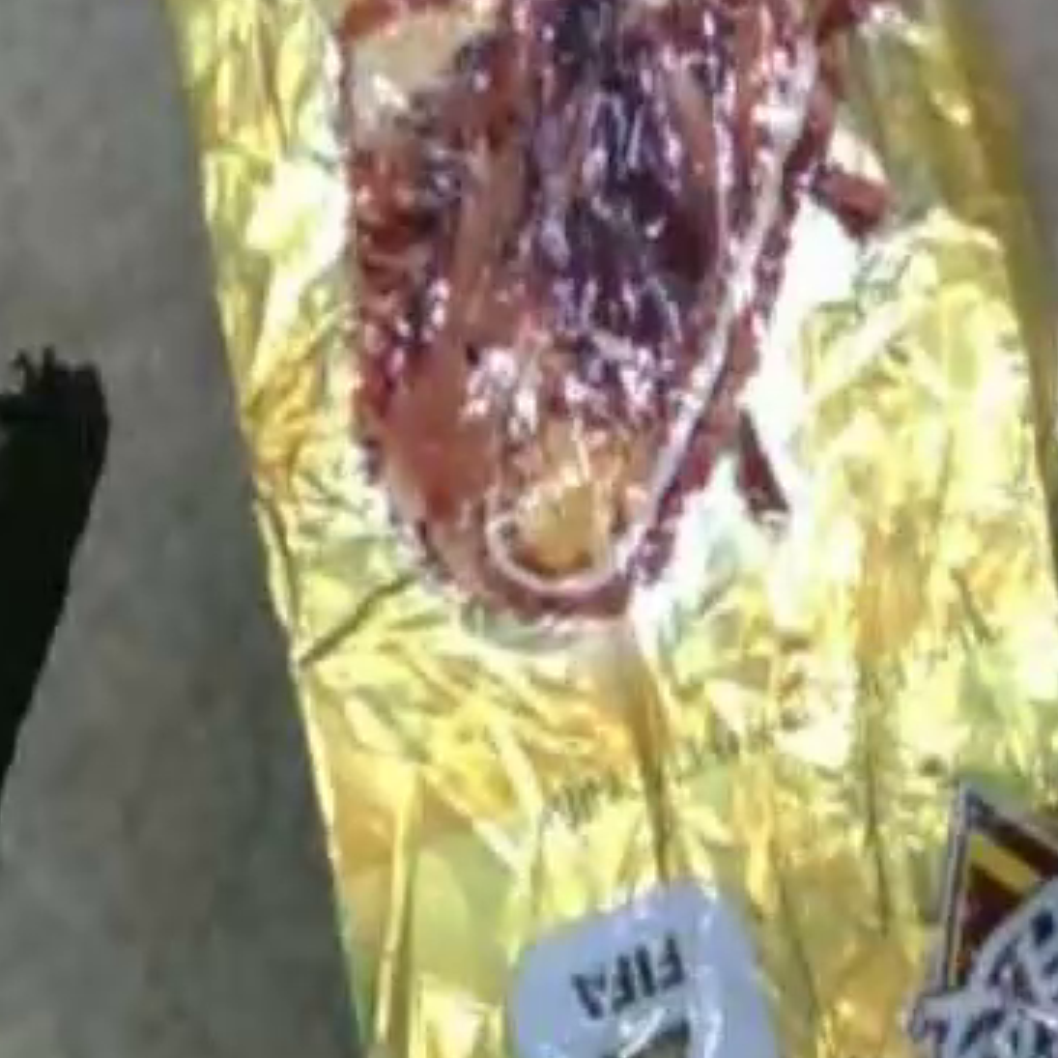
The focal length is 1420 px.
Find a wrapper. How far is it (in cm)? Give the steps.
Pixel: (726, 572)
Opposite edges: (246, 420), (1045, 264)
Span in pixels = √((1045 − 246)² + (420 − 264)²) = 814 px
True span ≈ 7.3 cm
Depth = focal length × true span ÷ span in pixels = 1420 × 7.3 ÷ 814 = 12.7 cm
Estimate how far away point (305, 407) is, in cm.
13.1
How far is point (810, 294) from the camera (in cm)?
12.5
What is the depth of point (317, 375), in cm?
13.1
